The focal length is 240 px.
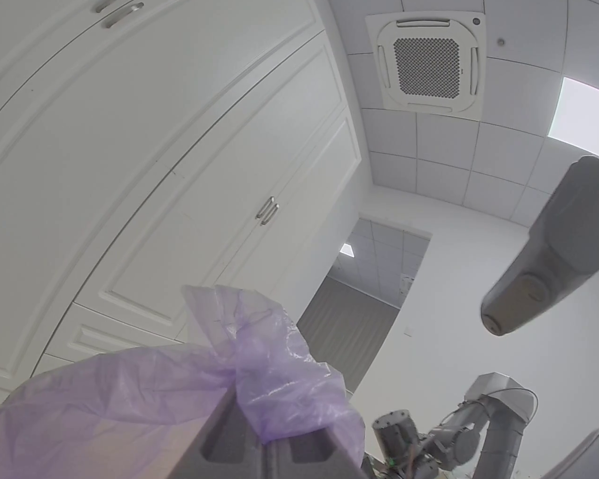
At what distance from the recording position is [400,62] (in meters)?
1.68

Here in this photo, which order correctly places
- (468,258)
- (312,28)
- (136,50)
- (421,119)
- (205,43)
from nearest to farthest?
(136,50) < (205,43) < (312,28) < (421,119) < (468,258)

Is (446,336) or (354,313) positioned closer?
(446,336)

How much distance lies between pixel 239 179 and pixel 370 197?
106.39 inches

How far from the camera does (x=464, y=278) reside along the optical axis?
7.385ft

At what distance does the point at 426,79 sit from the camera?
66.10 inches

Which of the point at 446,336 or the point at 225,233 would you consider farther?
the point at 446,336

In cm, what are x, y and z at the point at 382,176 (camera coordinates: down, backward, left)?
(-80.6, -305.7, -108.2)

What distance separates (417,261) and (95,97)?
178.84 inches

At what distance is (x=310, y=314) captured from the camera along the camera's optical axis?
705.2cm

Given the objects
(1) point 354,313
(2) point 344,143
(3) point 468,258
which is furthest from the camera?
(1) point 354,313

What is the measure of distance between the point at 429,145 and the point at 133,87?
2553 mm

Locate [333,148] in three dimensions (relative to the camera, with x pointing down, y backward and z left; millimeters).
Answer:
(-452, -1186, -174)

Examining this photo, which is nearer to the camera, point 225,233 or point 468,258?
point 225,233

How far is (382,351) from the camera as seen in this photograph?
222.2cm

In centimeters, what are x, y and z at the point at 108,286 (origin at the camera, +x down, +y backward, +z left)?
(12.6, -52.8, 50.9)

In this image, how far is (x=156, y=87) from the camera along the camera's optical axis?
0.47 metres

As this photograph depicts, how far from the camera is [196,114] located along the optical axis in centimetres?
58.8

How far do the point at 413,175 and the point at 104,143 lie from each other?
9.710ft

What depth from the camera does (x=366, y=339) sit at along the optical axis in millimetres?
6302

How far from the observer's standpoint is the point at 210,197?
2.364 feet

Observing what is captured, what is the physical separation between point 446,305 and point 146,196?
2.61m

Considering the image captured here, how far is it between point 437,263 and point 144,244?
2.67 meters
